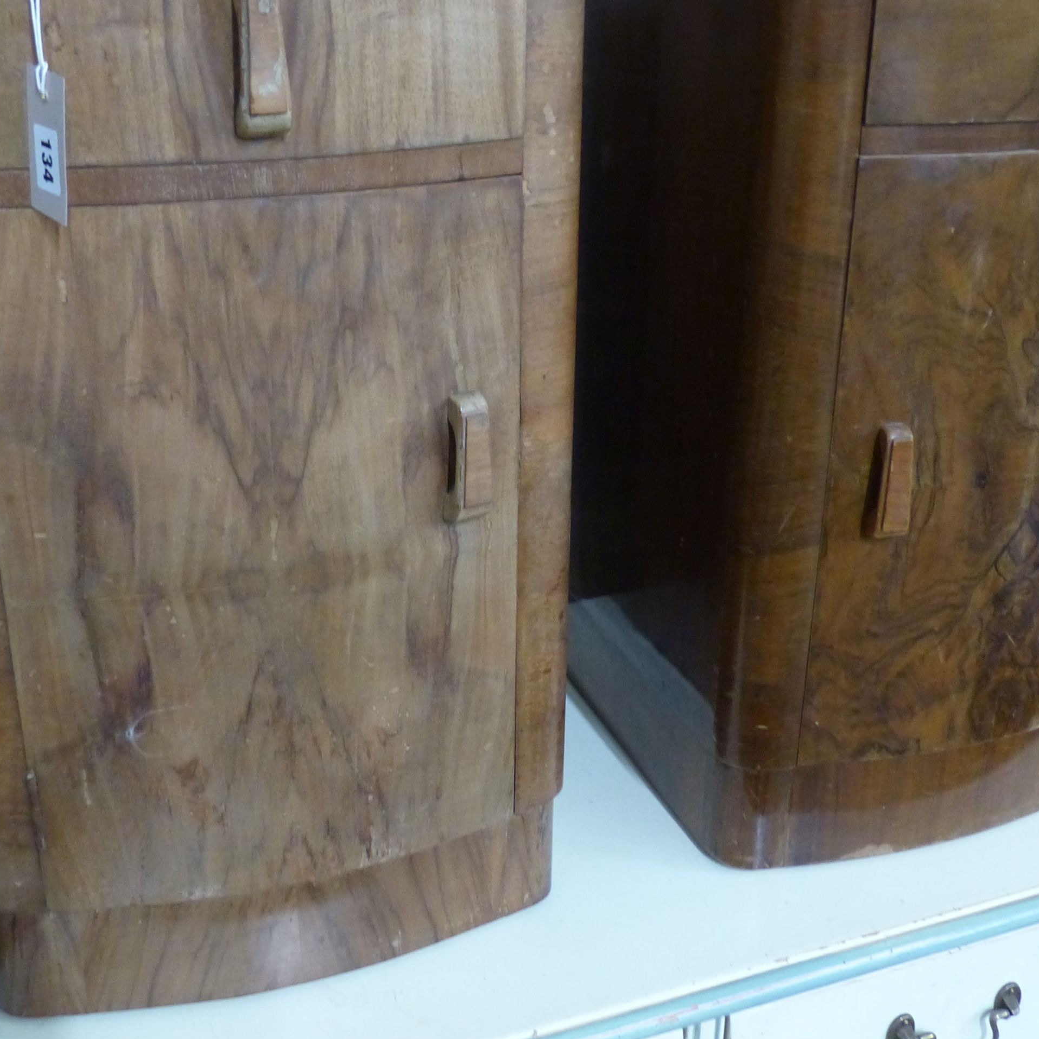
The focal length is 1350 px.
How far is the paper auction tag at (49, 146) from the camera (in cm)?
58.9
